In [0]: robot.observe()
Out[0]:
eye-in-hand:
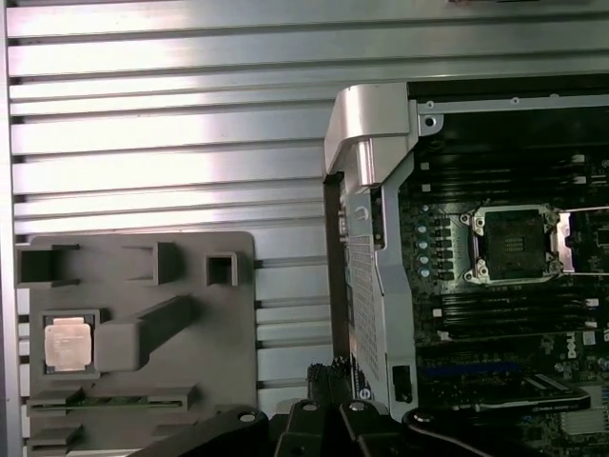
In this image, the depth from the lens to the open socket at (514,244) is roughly 36.0 cm.
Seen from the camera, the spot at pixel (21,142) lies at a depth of 37.6 cm.
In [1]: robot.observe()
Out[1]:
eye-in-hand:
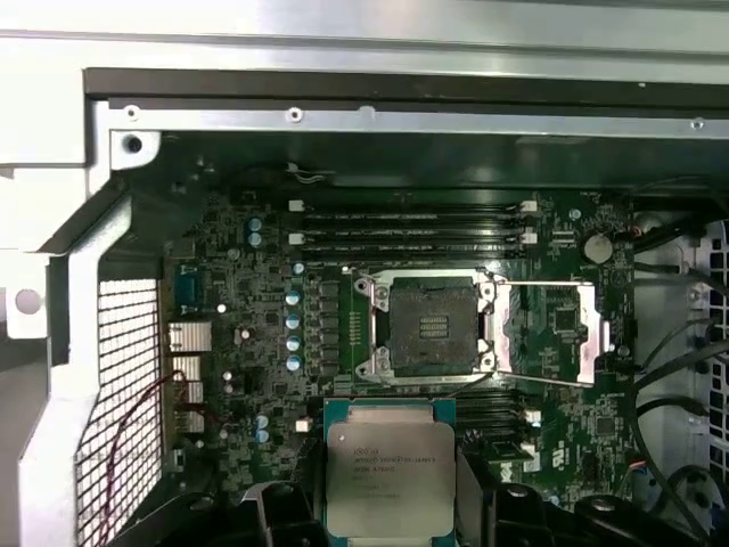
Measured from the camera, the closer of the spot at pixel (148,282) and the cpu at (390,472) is the cpu at (390,472).
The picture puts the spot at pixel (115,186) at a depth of 14.5 cm.
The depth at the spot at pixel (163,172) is 18.0 cm.
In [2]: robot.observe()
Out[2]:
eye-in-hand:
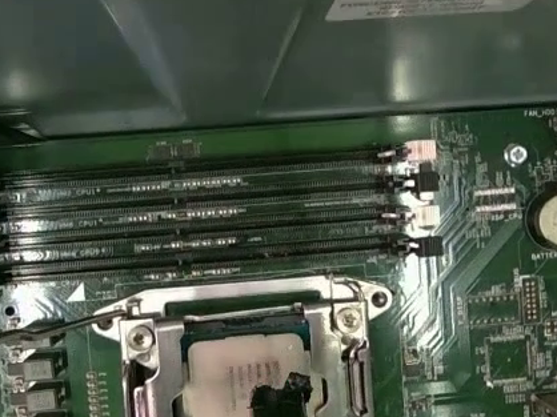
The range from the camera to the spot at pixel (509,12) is 8.4 cm.
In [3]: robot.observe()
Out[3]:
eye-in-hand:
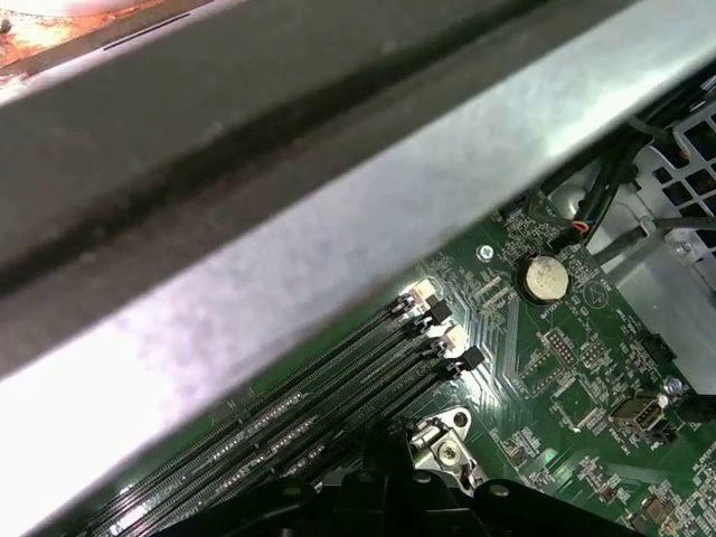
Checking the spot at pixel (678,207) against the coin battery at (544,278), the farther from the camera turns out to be the spot at pixel (678,207).
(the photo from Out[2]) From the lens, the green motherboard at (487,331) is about 19.3 cm away.
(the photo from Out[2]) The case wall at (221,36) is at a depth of 8.4 cm.
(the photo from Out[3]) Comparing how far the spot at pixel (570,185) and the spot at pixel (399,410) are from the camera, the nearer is the spot at pixel (399,410).
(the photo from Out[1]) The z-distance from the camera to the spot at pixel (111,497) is 17.5 cm.
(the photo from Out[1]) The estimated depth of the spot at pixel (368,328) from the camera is 29.5 cm.
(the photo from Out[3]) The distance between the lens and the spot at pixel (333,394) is 16.7 cm.
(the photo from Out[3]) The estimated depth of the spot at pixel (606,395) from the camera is 18.8 cm.
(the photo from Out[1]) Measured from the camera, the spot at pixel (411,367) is 29.8 cm away.
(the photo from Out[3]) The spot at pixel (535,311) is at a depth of 19.1 cm.
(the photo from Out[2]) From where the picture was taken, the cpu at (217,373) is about 17.4 cm away.
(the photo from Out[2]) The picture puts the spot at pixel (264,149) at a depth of 18.1 cm.
